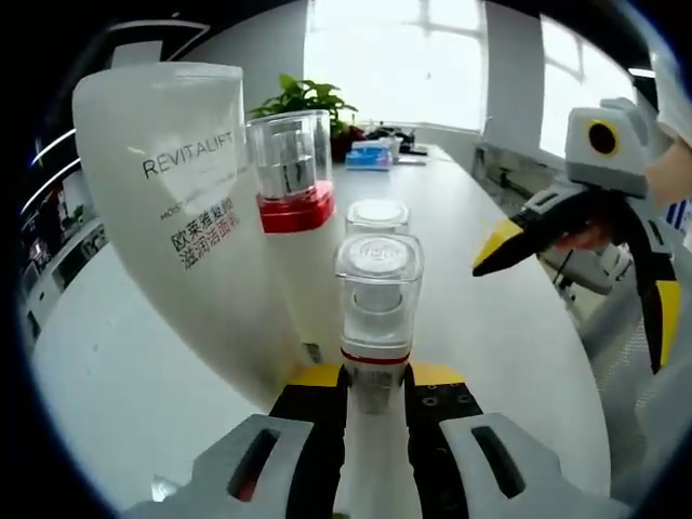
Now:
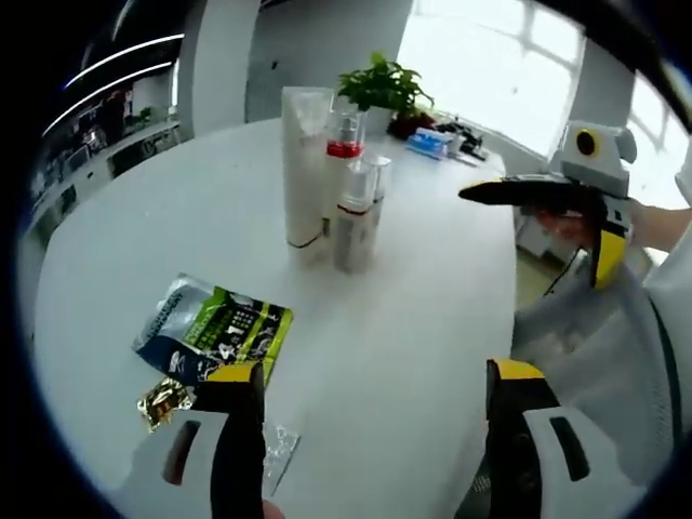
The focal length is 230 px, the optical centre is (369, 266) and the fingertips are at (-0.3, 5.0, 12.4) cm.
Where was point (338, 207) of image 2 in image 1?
[348, 356]
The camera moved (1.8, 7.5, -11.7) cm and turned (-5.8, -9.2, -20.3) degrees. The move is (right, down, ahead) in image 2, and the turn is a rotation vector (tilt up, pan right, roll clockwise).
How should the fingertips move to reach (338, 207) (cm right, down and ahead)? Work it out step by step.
In image 1: (348, 356)
Lens distortion: small
Without the rotation = (348, 356) rotated by (5.8, 9.2, 20.3) degrees = (360, 324)
Parallax in y = 324 − 207 = 117 px
Pixels from centre = 324 − 266 = 58 px
Depth = (focal length × move down − pixels from centre × move ahead) ÷ parallax = (230 × 7.5 − 58 × (-11.7)) ÷ 117 = (1725 − (-678.6)) ÷ 117 = 2403.6 ÷ 117 = 20.5 cm
Right of the camera ≈ -2.8 cm
Down from the camera ≈ -5.5 cm
Offset = (right, down, depth) − fingertips = (-2.8, -5.5, 20.5) − (-0.3, 5.0, 12.4) = (-2.5, -10.5, 8.1) cm
Between the fingers? no
